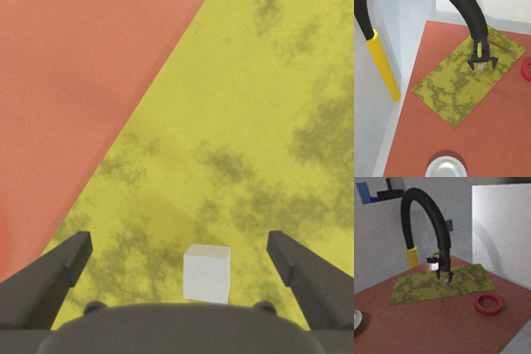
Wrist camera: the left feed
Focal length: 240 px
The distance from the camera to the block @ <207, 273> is 11.4 cm.
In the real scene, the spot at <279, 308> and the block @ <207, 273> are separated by 4.6 cm, point to point.
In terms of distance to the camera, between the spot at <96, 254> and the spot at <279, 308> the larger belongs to the spot at <96, 254>.
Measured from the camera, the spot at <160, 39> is 14.7 cm away.
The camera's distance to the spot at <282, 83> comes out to 12.5 cm.
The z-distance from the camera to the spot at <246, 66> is 13.0 cm.
